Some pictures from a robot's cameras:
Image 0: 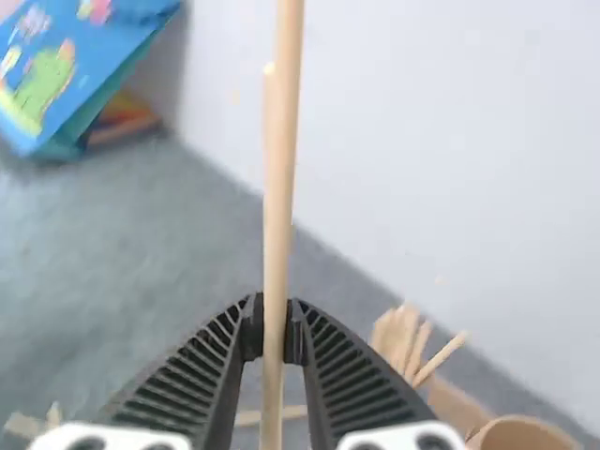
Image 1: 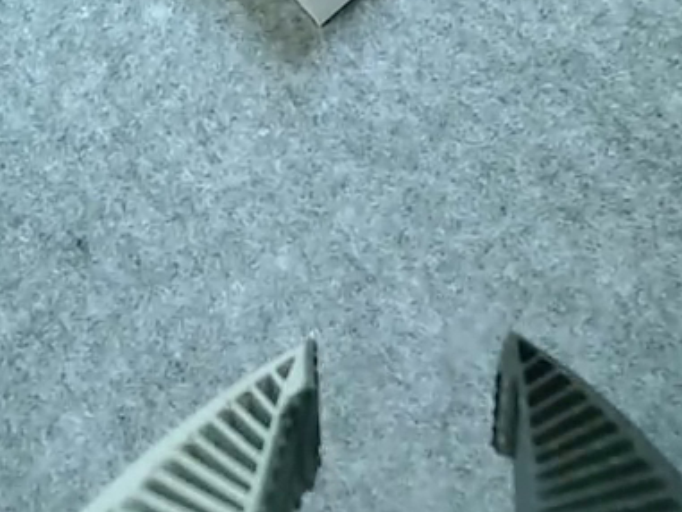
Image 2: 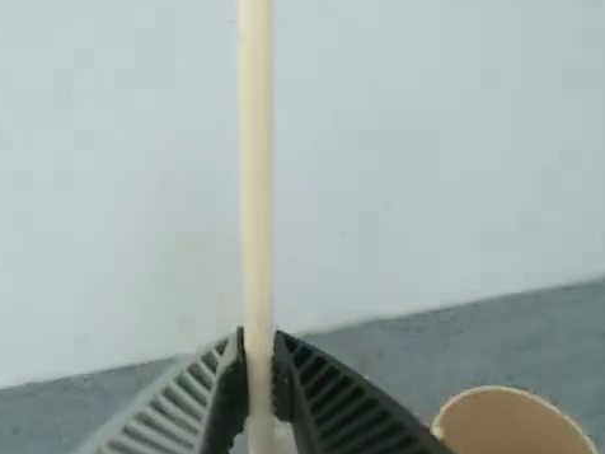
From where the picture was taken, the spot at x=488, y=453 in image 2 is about 0.290 meters away.
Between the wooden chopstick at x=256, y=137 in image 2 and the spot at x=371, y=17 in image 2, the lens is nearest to the wooden chopstick at x=256, y=137 in image 2.
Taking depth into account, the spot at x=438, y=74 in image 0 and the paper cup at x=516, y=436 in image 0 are 0.307 meters apart.
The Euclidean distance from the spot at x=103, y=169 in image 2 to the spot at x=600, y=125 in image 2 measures 0.437 meters.
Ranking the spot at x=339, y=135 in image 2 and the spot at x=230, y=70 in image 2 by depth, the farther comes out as the spot at x=339, y=135 in image 2.
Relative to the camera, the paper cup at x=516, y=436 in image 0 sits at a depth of 0.237 meters.
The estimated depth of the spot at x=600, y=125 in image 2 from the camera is 0.537 meters.
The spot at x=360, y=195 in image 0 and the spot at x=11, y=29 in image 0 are 0.533 meters apart.
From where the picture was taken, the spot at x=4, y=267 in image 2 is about 0.403 meters away.
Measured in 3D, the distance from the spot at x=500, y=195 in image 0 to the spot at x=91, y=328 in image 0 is 0.417 meters.
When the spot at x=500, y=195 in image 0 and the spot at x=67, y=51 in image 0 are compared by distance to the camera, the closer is the spot at x=500, y=195 in image 0.
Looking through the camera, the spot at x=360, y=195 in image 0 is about 0.510 meters away.
